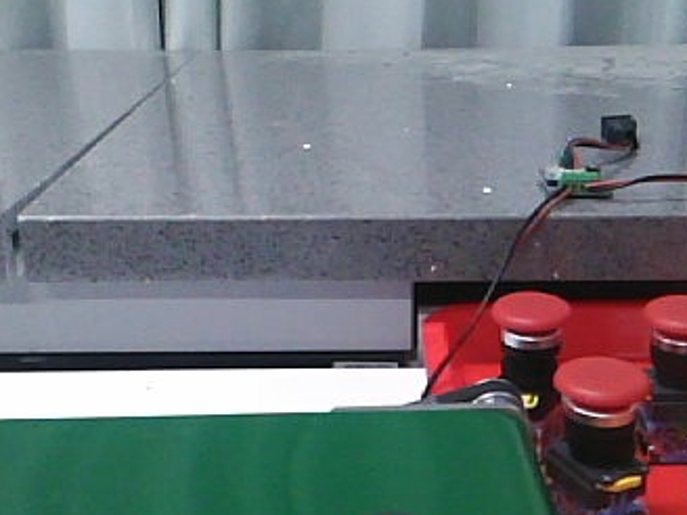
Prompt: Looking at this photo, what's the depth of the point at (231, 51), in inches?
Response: 45.1 in

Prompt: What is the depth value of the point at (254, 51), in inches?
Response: 45.1 in

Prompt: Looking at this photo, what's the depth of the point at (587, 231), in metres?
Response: 0.563 m

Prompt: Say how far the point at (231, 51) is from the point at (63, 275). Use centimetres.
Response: 61.3 cm

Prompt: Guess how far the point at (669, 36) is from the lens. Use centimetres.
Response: 122.1 cm

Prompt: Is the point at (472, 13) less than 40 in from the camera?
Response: no

